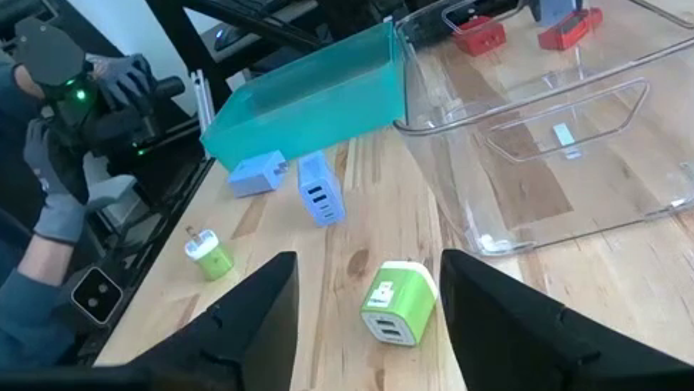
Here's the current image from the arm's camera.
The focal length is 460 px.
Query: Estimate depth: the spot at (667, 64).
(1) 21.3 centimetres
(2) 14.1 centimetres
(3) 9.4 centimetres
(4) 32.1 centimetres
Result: 1
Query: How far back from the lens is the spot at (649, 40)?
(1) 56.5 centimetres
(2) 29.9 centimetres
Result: 2
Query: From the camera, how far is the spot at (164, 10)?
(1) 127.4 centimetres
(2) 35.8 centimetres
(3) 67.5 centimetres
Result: 3
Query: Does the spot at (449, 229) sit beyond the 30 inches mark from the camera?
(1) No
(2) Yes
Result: 1
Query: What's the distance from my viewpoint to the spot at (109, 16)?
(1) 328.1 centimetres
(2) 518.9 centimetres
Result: 1
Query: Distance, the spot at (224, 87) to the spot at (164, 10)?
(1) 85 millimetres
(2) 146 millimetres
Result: 2
